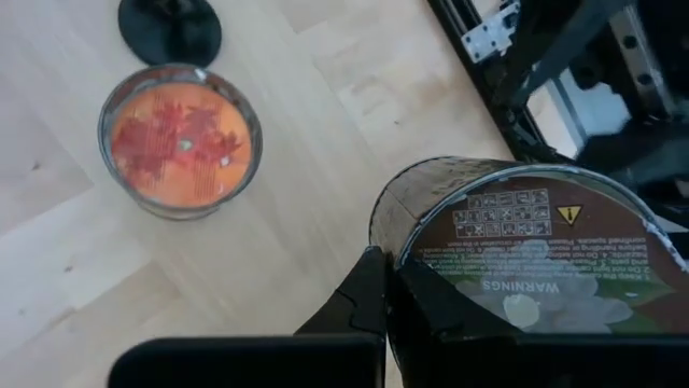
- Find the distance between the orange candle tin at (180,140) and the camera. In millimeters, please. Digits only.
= 189
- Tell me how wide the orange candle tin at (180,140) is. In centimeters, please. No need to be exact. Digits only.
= 8
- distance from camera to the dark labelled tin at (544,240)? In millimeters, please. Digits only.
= 109
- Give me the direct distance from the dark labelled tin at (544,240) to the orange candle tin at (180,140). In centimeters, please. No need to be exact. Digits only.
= 18
